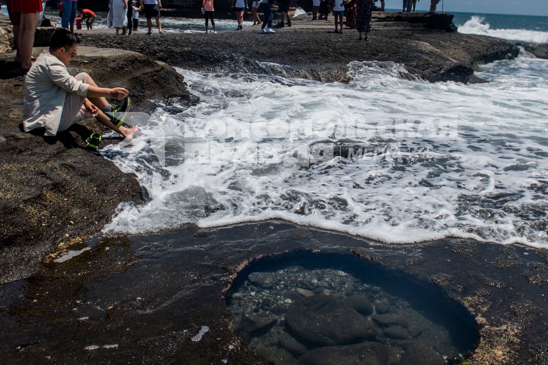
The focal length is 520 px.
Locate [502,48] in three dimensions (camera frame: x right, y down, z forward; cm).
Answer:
(819, -483, 1814)

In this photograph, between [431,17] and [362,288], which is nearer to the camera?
[362,288]

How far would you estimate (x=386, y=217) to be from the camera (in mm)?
4185

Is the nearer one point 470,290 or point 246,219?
point 470,290

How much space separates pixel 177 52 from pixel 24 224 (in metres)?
6.20

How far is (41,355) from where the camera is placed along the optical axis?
249cm

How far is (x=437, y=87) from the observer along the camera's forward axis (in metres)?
10.8

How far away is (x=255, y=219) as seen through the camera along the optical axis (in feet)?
13.5

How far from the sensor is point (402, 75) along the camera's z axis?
1102 centimetres

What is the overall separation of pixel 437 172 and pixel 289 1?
12684 mm

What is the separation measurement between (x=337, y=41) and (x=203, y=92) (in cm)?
565

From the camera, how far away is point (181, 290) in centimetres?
309

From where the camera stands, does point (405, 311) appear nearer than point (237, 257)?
Yes

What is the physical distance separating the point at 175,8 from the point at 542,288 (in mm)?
29829

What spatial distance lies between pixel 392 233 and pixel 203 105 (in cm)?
416

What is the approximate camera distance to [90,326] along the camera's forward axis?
2725 mm

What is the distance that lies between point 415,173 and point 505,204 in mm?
979

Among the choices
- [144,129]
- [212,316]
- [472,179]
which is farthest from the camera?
[144,129]

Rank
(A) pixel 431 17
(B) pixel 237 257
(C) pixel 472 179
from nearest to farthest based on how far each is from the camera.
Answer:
1. (B) pixel 237 257
2. (C) pixel 472 179
3. (A) pixel 431 17

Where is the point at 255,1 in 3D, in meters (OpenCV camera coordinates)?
(-0.61, -5.89, 16.40)

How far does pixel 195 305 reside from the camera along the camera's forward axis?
295 cm

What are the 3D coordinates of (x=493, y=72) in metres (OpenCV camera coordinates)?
(6.41, -3.22, 14.79)

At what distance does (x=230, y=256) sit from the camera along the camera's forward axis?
3.51 m
